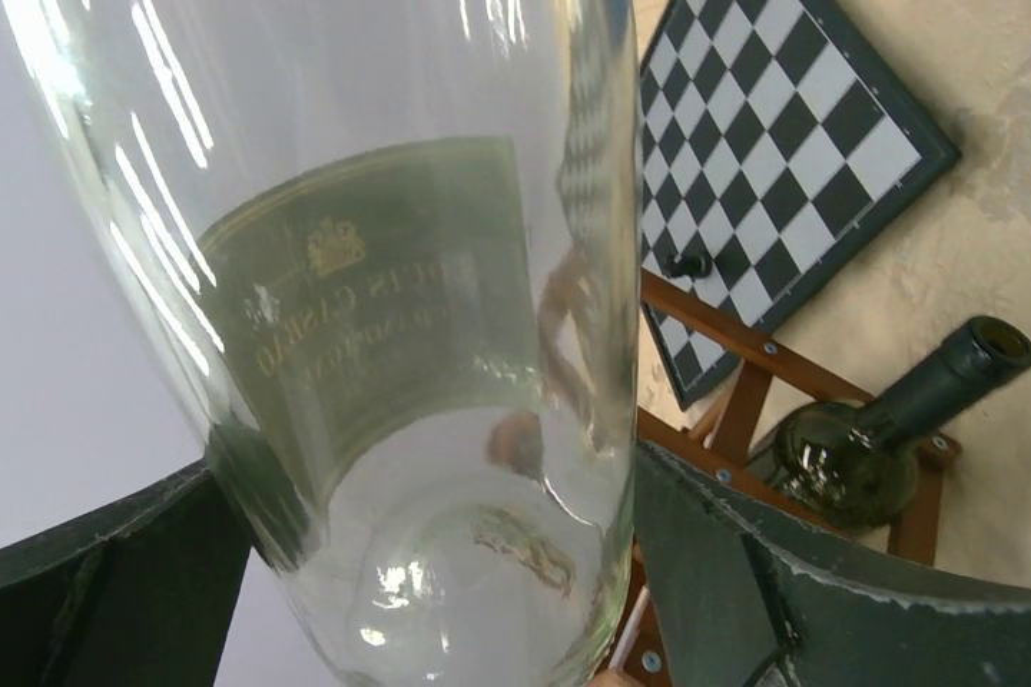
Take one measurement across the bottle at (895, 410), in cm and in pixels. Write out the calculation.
Real size ≈ 12.5 cm
Edge pixels: (802, 504), (989, 317)
Size in the image = √((989 - 802)² + (504 - 317)²) = 264 px
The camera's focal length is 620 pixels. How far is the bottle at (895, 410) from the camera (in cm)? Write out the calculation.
Depth = focal length × real size / size in the image = 620 × 12.5 / 264 = 29.4 cm
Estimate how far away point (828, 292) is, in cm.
43.4
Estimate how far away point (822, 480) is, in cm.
31.9
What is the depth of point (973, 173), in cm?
33.4
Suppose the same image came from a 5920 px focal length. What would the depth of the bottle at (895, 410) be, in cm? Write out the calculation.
Depth = focal length × real size / size in the image = 5920 × 12.5 / 264 = 280.3 cm
